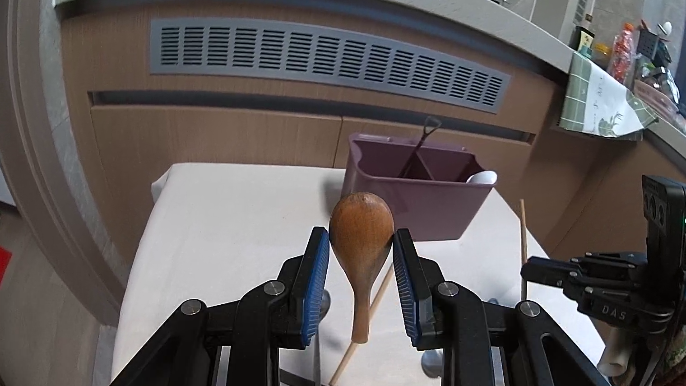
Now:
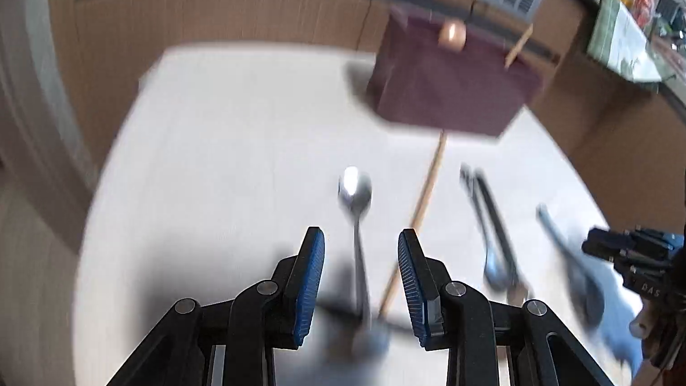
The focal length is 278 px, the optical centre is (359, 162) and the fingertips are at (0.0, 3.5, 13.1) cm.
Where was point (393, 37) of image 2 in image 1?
[353, 161]
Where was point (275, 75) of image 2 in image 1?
[263, 193]
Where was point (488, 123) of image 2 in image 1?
[449, 222]
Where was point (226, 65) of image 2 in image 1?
[224, 182]
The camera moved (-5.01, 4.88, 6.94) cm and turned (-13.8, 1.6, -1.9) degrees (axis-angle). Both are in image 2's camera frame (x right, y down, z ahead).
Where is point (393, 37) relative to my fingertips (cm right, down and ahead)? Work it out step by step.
Match in image 1: (353, 161)
Lens distortion: too large to triangulate
Estimated depth ≈ 23.6 cm
Right of the camera ≈ 3.2 cm
Down from the camera ≈ -11.5 cm
Offset = (right, down, depth) − fingertips = (3.2, -11.5, 23.6) − (0.0, 3.5, 13.1) = (3.2, -15.0, 10.5) cm
Would closing now pinch that exact spot? no
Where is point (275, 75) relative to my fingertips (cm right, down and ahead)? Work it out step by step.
Match in image 1: (263, 193)
Lens distortion: too large to triangulate
Estimated depth ≈ 29.6 cm
Right of the camera ≈ -9.5 cm
Down from the camera ≈ -10.0 cm
Offset = (right, down, depth) − fingertips = (-9.5, -10.0, 29.6) − (0.0, 3.5, 13.1) = (-9.5, -13.5, 16.5) cm
Would closing now pinch that exact spot? no
